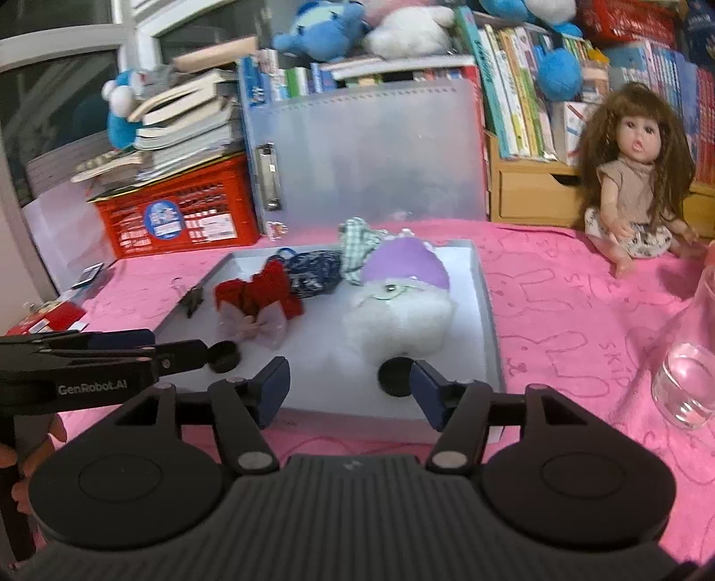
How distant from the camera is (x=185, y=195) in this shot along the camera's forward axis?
0.505 meters

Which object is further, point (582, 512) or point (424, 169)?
point (424, 169)

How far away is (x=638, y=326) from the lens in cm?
23.2

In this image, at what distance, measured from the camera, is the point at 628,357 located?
208mm

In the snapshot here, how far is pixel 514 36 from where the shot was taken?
35.9 cm

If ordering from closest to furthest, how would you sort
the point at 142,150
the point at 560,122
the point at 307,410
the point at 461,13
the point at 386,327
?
the point at 307,410, the point at 386,327, the point at 461,13, the point at 560,122, the point at 142,150

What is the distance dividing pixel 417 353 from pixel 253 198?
15.48 inches

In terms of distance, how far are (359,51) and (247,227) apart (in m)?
0.352

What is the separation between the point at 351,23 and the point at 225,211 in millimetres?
365

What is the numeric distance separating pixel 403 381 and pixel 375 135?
13.27 inches

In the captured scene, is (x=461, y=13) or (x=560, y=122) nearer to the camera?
(x=461, y=13)

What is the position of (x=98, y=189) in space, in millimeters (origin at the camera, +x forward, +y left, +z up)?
(534, 544, 204)

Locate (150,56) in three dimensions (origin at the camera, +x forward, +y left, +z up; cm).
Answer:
(57.6, 51.9, 58.3)

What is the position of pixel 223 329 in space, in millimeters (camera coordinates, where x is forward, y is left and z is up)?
(304, 127, -43)

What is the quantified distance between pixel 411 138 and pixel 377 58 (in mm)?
138

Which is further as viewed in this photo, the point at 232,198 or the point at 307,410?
the point at 232,198

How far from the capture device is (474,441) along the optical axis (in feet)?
0.206

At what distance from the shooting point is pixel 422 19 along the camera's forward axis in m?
0.387

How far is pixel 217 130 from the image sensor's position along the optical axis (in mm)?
432

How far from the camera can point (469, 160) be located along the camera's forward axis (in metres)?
0.414

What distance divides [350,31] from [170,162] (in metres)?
0.359

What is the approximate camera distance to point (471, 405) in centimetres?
8.0

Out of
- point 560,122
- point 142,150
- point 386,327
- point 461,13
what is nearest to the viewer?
point 386,327
